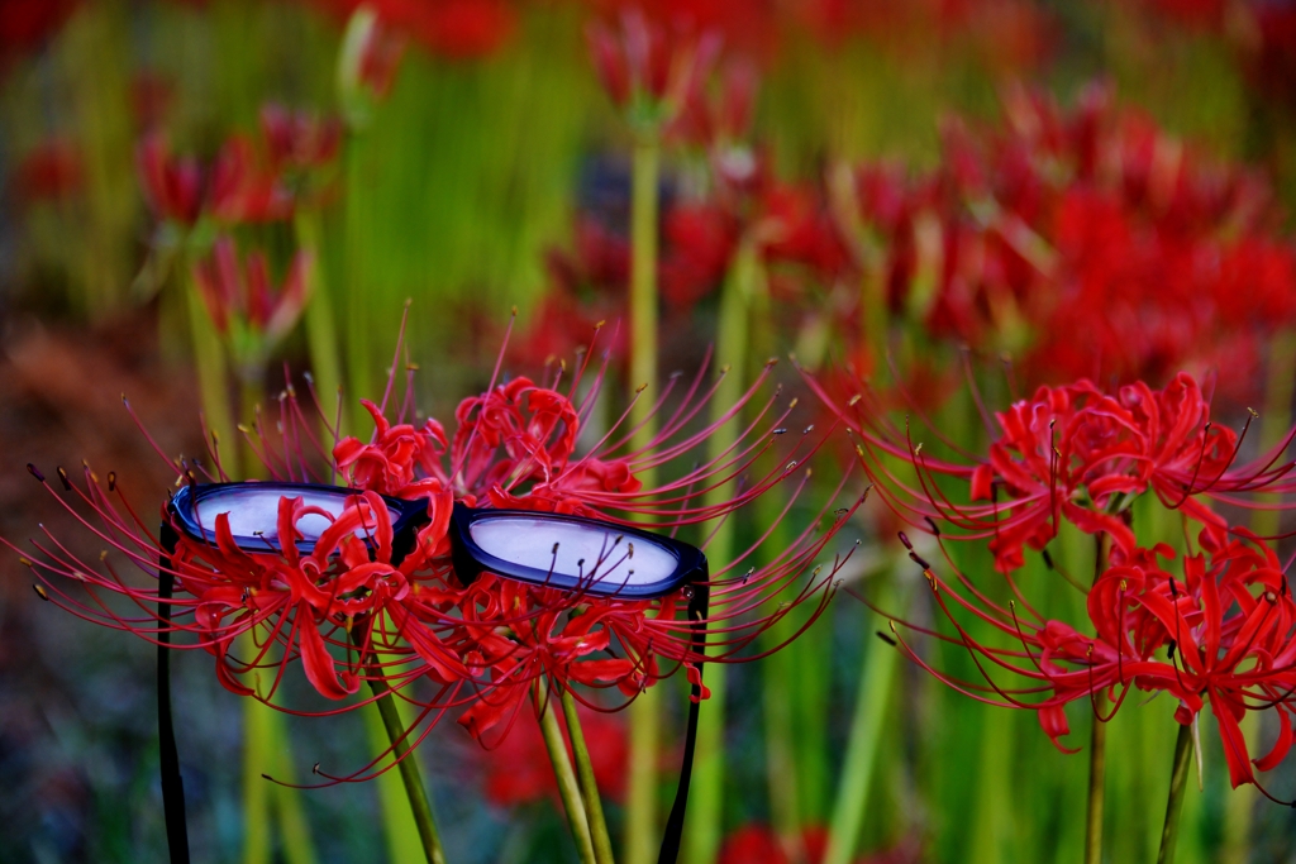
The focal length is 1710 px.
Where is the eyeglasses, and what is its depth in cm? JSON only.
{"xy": [468, 533], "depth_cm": 42.2}
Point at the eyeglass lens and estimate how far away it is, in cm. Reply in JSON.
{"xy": [573, 549], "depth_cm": 42.3}
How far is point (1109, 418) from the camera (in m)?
0.494
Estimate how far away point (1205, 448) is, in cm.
48.4
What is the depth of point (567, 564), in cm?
41.9
